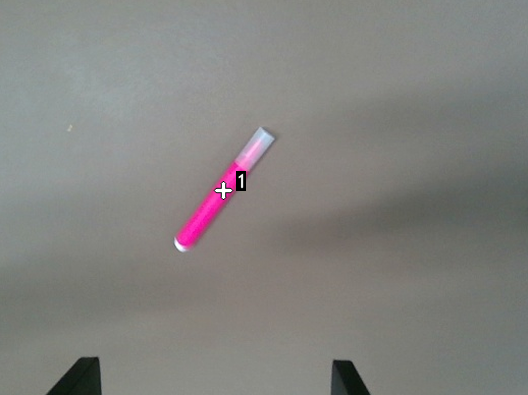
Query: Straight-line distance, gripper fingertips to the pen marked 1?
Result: About 20.8 cm.
